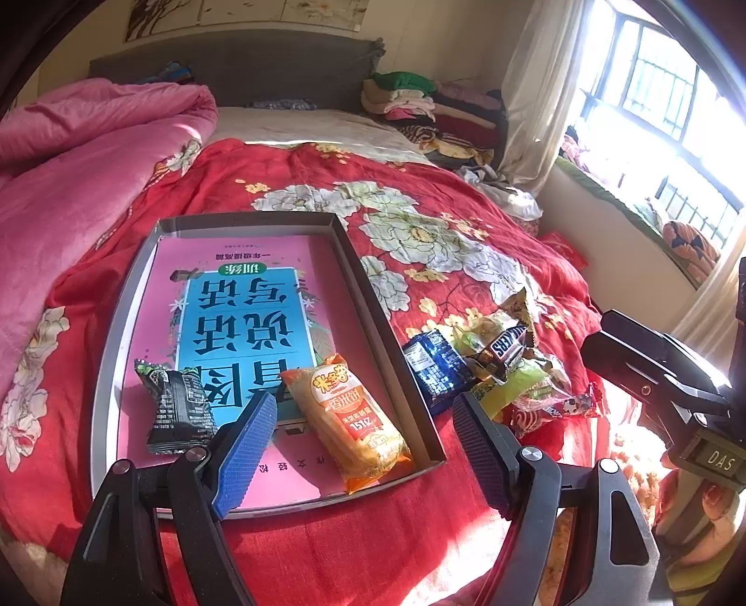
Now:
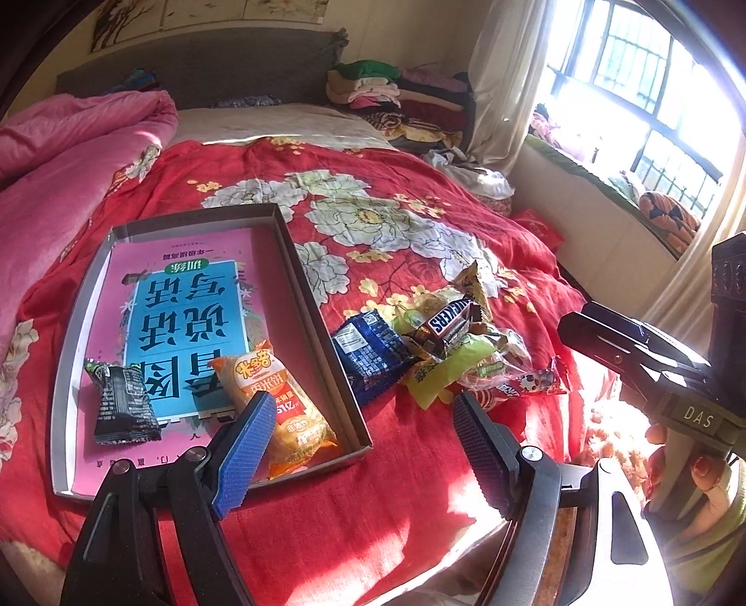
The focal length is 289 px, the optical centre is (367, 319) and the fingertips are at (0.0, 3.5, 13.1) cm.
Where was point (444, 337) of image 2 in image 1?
[505, 361]
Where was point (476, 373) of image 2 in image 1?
[528, 395]
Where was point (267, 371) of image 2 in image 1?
[345, 386]
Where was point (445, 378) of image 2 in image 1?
[503, 399]
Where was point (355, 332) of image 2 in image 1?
[422, 351]
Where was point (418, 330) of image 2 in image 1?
[481, 353]
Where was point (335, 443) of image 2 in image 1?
[409, 458]
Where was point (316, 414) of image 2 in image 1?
[393, 430]
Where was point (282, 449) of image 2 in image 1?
[360, 463]
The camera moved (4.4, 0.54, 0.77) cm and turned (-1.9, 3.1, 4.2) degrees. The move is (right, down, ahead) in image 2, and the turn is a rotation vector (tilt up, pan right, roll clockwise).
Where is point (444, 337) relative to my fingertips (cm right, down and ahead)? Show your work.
Same point in image 1: (505, 361)
Lens distortion: too large to triangulate
Depth ~ 21.2 cm
Right of the camera ~ 5.9 cm
Down from the camera ~ 1.3 cm
From the fingertips = (right, down, depth) - fingertips = (5.9, 1.3, 21.2) - (0.0, 3.5, 13.1) = (5.9, -2.2, 8.1) cm
Between the fingers? no
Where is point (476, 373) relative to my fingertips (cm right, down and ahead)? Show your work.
Same point in image 1: (528, 395)
Lens distortion: too large to triangulate
Depth ~ 20.9 cm
Right of the camera ~ 8.5 cm
Down from the camera ~ 4.1 cm
From the fingertips = (right, down, depth) - fingertips = (8.5, 4.1, 20.9) - (0.0, 3.5, 13.1) = (8.5, 0.6, 7.8) cm
Between the fingers? no
